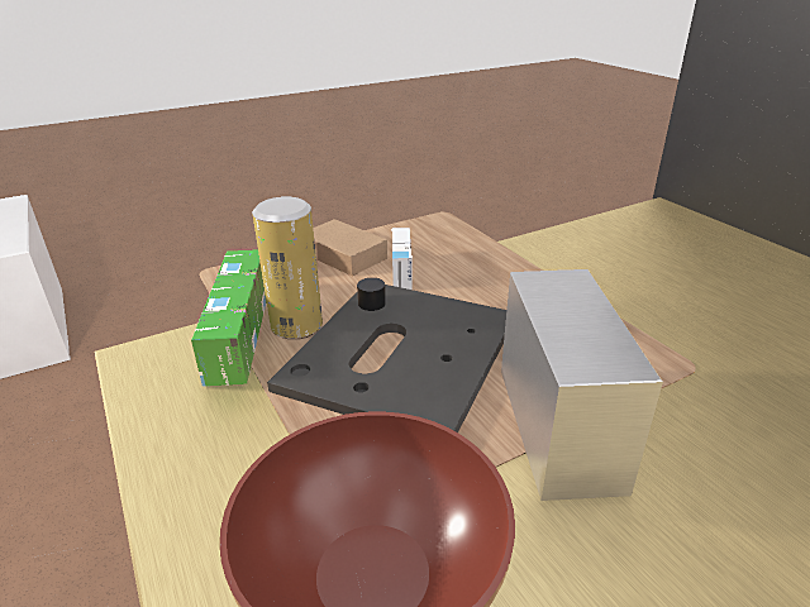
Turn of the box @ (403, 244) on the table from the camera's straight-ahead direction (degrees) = 1
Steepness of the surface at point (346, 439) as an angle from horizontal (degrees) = 71
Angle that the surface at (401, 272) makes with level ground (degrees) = 90
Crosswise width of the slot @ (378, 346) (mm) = 31
